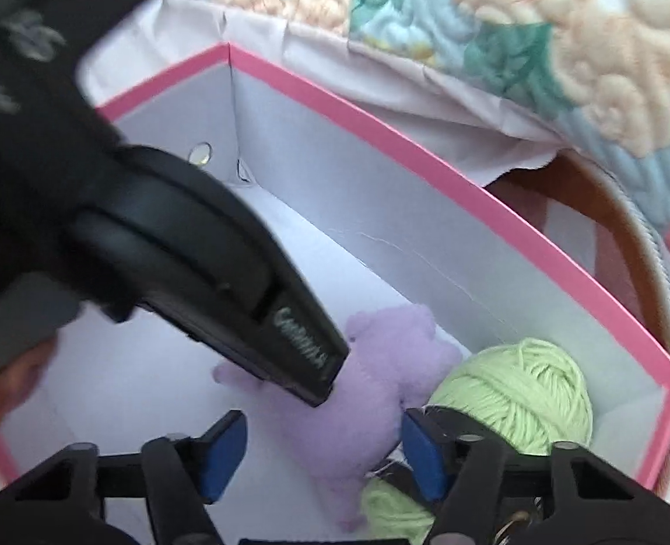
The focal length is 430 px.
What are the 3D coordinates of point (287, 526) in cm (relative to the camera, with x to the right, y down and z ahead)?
(-2.4, 12.9, 19.4)

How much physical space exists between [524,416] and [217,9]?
32.9cm

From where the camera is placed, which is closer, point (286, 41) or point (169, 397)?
point (169, 397)

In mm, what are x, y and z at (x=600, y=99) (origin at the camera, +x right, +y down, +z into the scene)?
(114, -78, 151)

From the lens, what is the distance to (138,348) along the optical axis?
0.790 ft

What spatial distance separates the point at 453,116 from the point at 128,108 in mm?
191

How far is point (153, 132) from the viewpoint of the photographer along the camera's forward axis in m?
0.219

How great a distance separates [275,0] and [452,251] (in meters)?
0.214

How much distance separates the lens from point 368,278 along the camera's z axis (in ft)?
0.925

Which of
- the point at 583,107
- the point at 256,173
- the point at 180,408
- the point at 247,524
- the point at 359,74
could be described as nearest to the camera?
the point at 583,107

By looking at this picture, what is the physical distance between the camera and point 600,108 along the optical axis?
0.506ft

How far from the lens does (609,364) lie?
174 mm

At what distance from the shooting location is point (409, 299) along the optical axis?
0.900 feet

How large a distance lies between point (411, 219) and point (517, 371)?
9.9cm

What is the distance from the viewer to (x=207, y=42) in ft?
0.961

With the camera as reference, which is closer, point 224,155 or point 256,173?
point 224,155

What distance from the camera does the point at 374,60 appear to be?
10.33 inches

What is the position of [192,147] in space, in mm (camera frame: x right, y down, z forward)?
(-87, -78, 250)

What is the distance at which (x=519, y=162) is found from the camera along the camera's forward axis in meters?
0.241

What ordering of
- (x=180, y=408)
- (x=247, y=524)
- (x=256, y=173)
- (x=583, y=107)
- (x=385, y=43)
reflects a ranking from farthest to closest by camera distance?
1. (x=256, y=173)
2. (x=385, y=43)
3. (x=180, y=408)
4. (x=247, y=524)
5. (x=583, y=107)

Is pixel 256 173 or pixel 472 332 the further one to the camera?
pixel 256 173

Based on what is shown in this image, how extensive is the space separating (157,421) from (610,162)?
272mm

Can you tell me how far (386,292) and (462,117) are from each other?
122 mm
